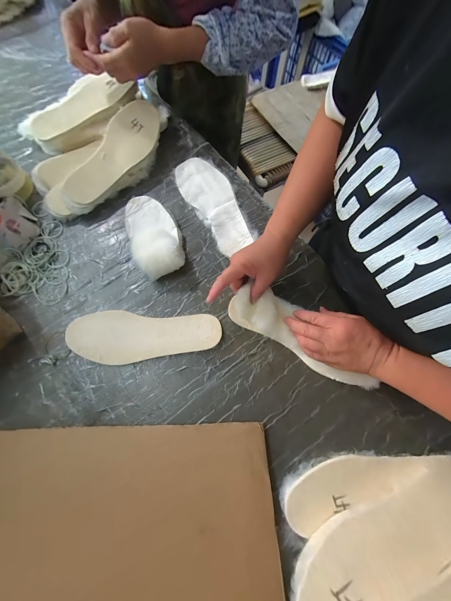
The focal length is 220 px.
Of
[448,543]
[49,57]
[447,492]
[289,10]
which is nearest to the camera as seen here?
[448,543]

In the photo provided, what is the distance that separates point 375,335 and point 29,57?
3.427ft

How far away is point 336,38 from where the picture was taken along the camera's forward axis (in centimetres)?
120.8

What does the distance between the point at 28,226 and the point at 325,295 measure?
1.875 feet

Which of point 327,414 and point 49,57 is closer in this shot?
point 327,414

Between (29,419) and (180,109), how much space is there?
71.4 cm

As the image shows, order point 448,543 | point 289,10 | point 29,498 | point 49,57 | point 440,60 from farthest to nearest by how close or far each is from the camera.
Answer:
1. point 49,57
2. point 29,498
3. point 289,10
4. point 448,543
5. point 440,60

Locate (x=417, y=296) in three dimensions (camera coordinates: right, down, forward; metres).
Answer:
(0.163, -0.003, 0.190)

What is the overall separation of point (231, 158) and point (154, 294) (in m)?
0.525

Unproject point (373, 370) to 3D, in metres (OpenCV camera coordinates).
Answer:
(0.205, 0.097, 0.310)

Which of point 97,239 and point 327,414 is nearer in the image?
point 327,414

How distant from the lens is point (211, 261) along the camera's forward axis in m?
0.437

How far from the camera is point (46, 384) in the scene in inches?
14.18

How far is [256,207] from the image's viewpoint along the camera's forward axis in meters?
0.475

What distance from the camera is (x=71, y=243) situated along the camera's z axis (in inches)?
17.36

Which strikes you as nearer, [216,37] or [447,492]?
[447,492]

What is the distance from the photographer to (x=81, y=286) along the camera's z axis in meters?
0.416

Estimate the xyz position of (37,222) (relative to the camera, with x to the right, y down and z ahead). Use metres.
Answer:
(-0.371, -0.154, 0.441)

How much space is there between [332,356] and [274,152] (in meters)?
0.778

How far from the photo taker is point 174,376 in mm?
367

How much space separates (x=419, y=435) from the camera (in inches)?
13.32

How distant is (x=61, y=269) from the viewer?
422 millimetres

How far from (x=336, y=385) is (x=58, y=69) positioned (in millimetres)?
1009
